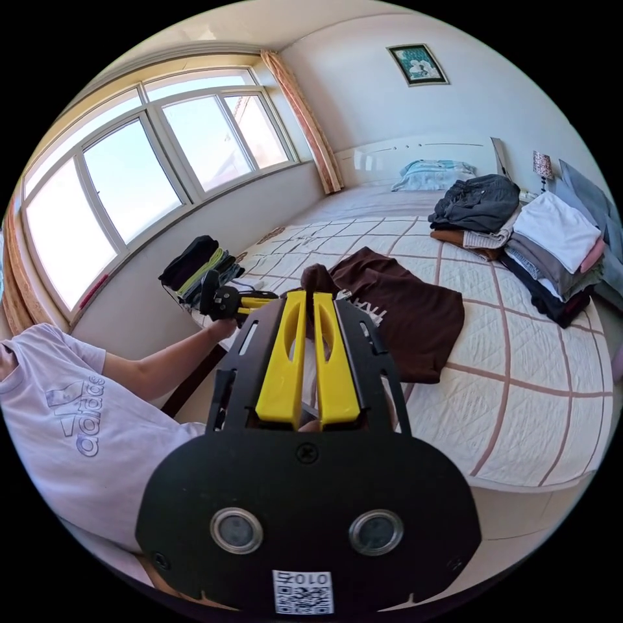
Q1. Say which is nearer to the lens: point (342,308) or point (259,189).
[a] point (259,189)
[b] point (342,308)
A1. [b] point (342,308)

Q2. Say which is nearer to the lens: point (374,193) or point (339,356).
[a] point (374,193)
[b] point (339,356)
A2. [b] point (339,356)

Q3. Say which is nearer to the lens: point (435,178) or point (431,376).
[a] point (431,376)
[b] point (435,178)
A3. [a] point (431,376)

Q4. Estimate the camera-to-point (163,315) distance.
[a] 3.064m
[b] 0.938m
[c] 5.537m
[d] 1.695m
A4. [b] 0.938m

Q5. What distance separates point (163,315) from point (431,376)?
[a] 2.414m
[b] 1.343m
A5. [b] 1.343m

